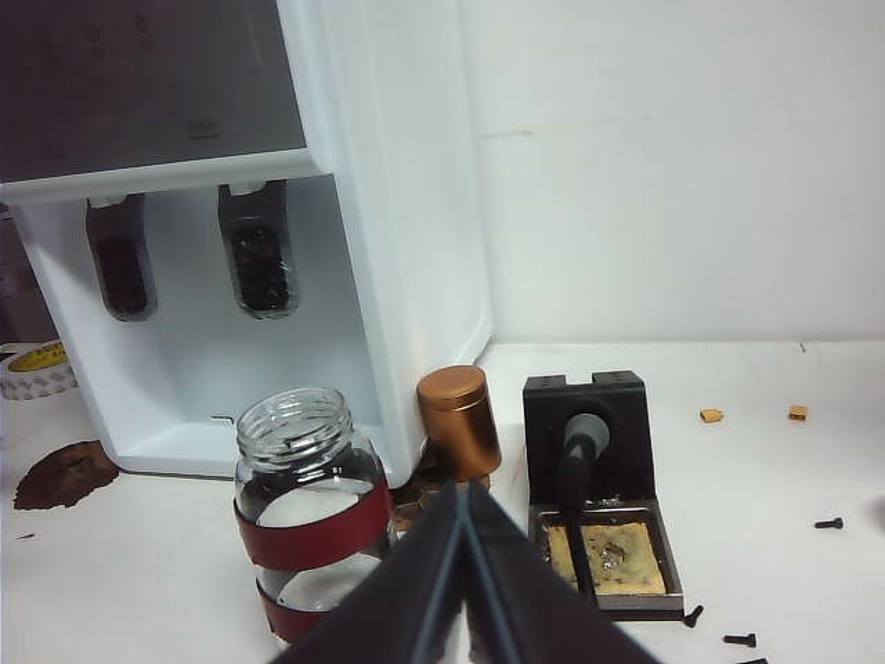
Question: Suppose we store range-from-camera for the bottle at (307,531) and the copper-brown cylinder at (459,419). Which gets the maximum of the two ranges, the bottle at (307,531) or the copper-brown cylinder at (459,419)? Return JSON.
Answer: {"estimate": "the copper-brown cylinder"}

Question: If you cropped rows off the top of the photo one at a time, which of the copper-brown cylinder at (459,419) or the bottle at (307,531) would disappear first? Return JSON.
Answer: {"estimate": "the copper-brown cylinder"}

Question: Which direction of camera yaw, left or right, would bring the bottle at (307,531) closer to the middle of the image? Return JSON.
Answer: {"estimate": "left"}

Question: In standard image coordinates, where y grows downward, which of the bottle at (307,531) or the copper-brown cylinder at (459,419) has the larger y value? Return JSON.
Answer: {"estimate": "the bottle"}

